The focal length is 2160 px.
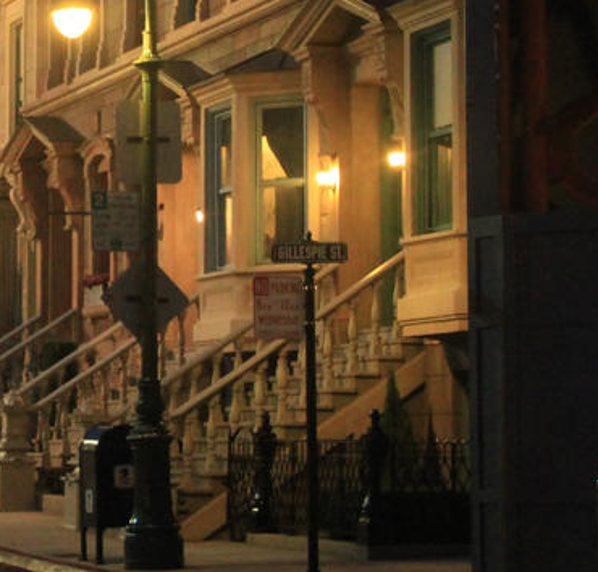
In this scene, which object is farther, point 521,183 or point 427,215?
point 427,215

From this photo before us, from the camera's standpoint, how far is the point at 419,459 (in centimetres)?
2246

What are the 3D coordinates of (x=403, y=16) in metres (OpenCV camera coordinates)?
(1.18, -3.05, 24.58)

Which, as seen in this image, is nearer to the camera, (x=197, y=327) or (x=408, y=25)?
(x=408, y=25)

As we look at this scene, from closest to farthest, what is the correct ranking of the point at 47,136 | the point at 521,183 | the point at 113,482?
the point at 521,183
the point at 113,482
the point at 47,136

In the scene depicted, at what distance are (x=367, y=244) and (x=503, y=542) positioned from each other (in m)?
10.6

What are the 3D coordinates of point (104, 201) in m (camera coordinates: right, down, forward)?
(-1.89, -0.82, 20.94)

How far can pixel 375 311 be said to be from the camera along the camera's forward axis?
82.6 ft

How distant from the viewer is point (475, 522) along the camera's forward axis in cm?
1638

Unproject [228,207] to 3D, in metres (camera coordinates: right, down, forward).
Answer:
(-0.95, -1.06, 29.29)

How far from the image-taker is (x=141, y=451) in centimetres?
2024

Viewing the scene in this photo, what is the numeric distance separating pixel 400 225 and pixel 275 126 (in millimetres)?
2778

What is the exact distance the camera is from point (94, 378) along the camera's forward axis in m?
31.2

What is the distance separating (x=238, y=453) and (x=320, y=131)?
488 cm

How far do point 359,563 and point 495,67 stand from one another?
6.34m

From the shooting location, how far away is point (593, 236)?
52.1ft

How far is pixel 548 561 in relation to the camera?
52.4 ft

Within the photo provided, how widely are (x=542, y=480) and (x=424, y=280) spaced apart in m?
7.83

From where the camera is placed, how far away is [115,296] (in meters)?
20.8

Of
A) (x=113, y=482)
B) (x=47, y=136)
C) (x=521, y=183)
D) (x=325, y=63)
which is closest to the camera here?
(x=521, y=183)

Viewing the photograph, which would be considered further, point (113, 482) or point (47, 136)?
point (47, 136)

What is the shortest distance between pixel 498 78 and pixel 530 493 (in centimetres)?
315

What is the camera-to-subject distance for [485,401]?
16377mm
